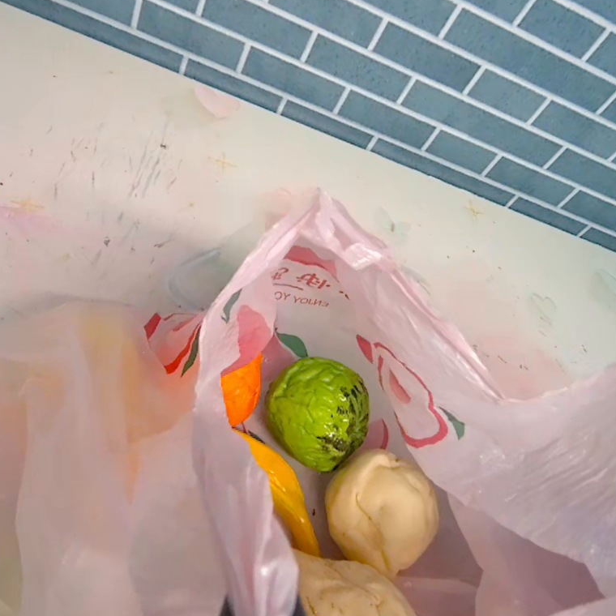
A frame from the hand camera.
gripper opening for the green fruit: 6.2 cm.
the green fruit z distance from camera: 33.5 cm.
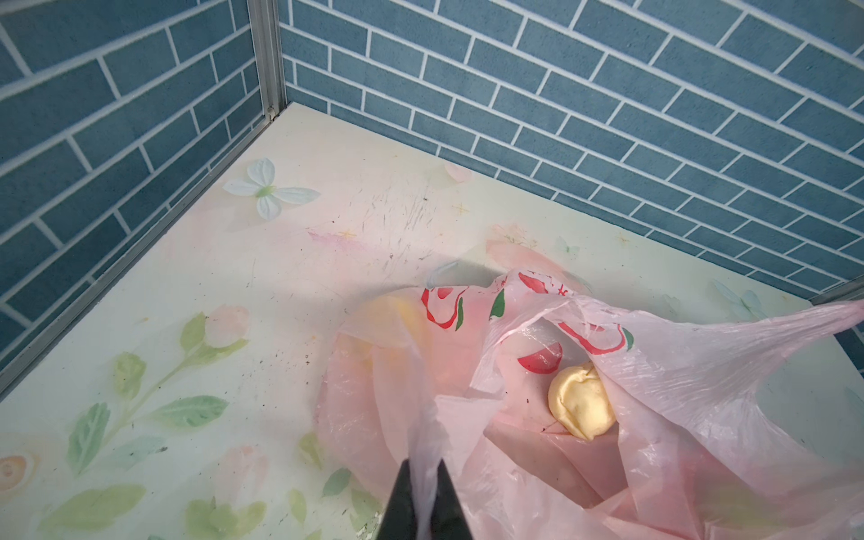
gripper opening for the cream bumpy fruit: 5.5 cm.
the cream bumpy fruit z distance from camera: 30.2 cm.
